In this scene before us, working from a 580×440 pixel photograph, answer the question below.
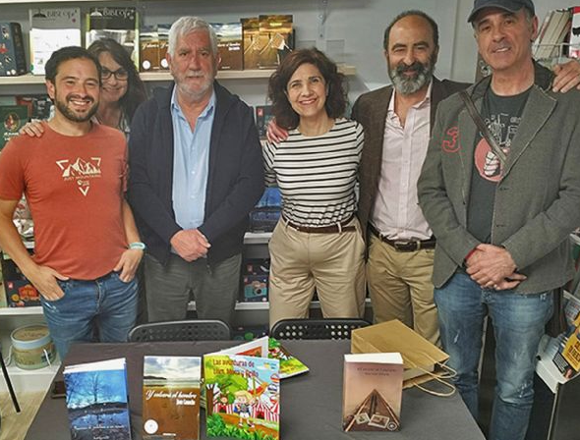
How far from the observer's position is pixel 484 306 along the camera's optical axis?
1.92 metres

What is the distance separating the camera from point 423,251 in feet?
7.12

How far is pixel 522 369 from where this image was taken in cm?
184

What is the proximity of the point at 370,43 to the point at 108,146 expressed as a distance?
1324mm

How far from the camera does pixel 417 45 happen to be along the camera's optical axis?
82.8 inches

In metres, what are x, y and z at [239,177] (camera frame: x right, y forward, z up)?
(-0.21, 2.23, 0.18)

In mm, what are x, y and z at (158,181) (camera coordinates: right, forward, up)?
(-554, 2239, 164)

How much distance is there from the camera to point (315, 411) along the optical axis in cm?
136

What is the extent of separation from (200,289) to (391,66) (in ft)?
4.14

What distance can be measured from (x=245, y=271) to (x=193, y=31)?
1.20m

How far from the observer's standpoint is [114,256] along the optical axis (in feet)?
6.99

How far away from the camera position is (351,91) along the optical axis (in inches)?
103

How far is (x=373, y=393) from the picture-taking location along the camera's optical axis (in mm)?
1269

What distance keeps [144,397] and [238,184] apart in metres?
1.13

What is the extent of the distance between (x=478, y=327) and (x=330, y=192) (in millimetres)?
757

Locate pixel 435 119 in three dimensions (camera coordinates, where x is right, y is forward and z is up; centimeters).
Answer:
(56, 204, 39)

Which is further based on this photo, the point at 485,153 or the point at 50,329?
the point at 50,329

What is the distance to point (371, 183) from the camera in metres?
2.19

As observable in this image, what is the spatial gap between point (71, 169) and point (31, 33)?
2.97 feet

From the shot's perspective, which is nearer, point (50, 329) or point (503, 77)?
point (503, 77)

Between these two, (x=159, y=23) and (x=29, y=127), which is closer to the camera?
(x=29, y=127)
